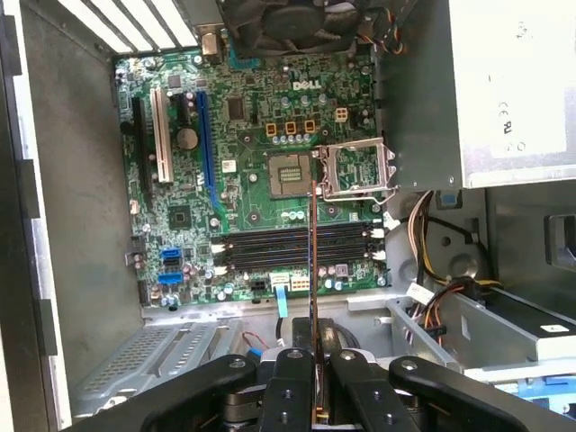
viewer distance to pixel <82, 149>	0.279 meters
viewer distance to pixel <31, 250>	0.192 meters
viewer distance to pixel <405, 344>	0.317 meters
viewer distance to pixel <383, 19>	0.278 meters
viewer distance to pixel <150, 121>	0.339 meters
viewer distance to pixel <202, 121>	0.331 meters
